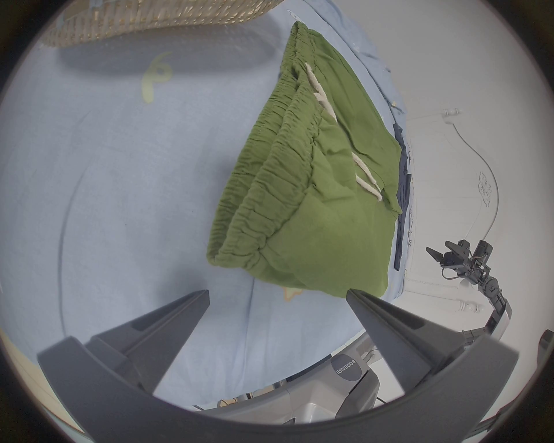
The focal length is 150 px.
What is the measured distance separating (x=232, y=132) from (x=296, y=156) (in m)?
0.055

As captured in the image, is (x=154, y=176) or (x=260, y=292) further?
(x=260, y=292)

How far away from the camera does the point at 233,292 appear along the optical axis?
0.108m

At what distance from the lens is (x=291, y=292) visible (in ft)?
0.481

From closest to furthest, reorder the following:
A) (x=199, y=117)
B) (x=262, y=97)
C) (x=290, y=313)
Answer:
(x=199, y=117), (x=262, y=97), (x=290, y=313)

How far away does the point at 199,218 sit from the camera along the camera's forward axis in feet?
0.304

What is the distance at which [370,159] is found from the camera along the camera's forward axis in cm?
21.8

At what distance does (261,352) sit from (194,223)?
145 millimetres

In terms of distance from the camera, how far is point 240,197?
9.0 cm

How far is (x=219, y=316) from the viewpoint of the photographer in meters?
0.100

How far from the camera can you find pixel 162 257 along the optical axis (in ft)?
0.255

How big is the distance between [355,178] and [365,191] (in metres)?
0.086

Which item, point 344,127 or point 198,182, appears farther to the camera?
point 344,127

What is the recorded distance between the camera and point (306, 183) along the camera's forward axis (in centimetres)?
10.1

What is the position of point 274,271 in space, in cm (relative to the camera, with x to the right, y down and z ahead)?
(-0.2, 3.7, 10.7)

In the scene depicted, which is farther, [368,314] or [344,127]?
[344,127]

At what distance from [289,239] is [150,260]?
90 mm

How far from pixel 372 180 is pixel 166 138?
0.262 metres

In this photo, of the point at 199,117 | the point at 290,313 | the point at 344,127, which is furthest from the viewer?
the point at 344,127

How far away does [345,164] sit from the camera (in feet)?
0.444

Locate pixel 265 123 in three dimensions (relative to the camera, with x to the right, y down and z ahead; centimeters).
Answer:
(-0.8, -7.2, 9.6)

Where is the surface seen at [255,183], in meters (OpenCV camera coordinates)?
(-0.012, -0.023, 0.085)

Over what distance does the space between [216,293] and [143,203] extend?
79 millimetres
